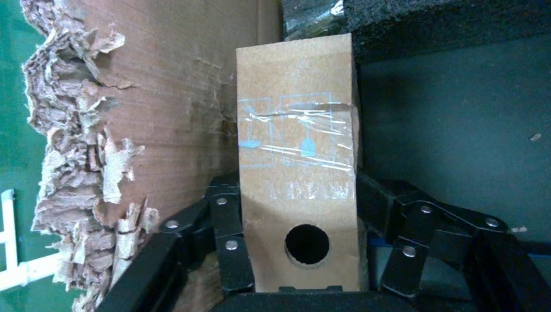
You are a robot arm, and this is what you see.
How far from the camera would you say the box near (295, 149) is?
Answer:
5.0 inches
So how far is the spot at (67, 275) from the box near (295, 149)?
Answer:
3.7 inches
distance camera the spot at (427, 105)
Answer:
10.1 inches
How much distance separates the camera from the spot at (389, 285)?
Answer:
3.1 inches
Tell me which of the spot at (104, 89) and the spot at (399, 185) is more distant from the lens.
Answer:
the spot at (399, 185)
